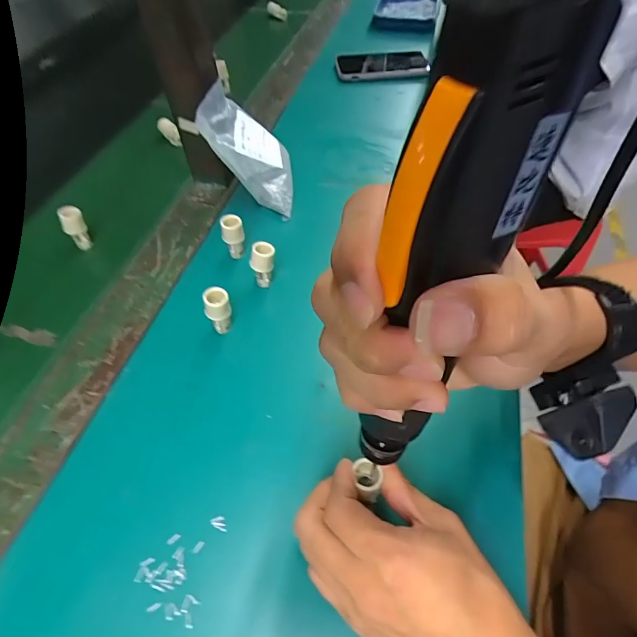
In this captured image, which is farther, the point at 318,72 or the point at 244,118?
the point at 318,72

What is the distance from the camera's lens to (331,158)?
1.655 feet

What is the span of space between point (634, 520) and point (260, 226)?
0.403 m

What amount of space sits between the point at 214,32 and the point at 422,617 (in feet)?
3.747

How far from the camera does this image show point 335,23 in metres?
0.798

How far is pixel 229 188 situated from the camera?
454mm

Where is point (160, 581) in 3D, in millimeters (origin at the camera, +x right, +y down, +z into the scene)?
(-93, 155, 248)

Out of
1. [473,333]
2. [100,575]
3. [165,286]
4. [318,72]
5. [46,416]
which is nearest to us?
[473,333]

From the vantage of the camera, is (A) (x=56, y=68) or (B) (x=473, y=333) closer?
(B) (x=473, y=333)

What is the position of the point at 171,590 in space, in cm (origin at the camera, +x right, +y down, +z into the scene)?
(-8.6, 15.9, 24.5)

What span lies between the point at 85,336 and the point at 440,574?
1.042ft

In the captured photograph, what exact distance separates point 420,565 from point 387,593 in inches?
0.77

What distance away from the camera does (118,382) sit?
0.326m

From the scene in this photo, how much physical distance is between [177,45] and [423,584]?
0.429 metres

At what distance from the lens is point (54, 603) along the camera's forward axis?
0.238 m

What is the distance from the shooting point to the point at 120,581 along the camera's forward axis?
0.247m

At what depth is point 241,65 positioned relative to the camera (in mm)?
1038

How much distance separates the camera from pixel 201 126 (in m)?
0.387

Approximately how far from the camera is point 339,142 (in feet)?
1.746

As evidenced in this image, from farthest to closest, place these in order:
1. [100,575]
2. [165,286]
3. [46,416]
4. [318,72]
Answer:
1. [318,72]
2. [165,286]
3. [46,416]
4. [100,575]

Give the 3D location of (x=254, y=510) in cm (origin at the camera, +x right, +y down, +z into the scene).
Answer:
(-4.2, 12.6, 27.4)

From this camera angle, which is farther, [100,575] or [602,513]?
[602,513]

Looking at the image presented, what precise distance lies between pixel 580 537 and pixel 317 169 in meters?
0.439
